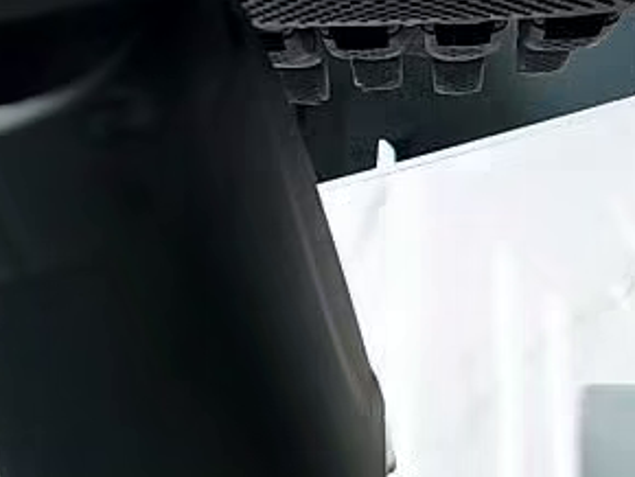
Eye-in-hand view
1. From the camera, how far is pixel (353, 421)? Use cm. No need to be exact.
I'd say 7 centimetres.
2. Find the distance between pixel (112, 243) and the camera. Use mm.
About 57 millimetres.
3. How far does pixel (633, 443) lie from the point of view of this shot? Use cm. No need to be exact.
I'd say 16 centimetres.
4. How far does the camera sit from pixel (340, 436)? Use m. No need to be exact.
Looks like 0.07 metres.
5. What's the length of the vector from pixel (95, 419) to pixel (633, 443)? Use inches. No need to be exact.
That's roughly 5 inches.
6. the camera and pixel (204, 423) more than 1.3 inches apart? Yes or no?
Yes
